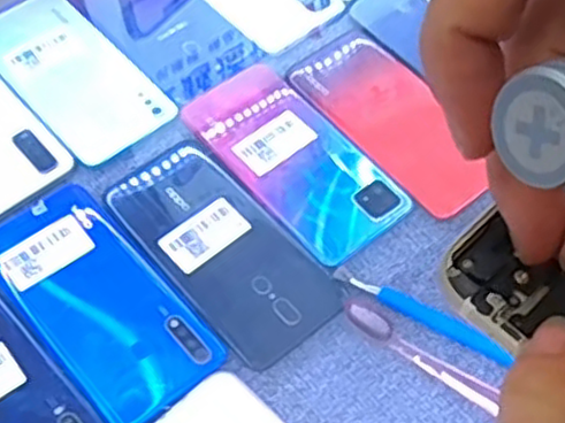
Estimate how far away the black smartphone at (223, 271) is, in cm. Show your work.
Edge pixels: (144, 167), (303, 342)
True size parallel to the image plane ~ 14.6 cm
Size in pixels = sqrt((303 - 144)**2 + (342 - 167)**2) = 236 px
Focal length ~ 770 px
Distance from the camera = focal length * true size / size in pixels = 770 * 14.6 / 236 = 47.6 cm
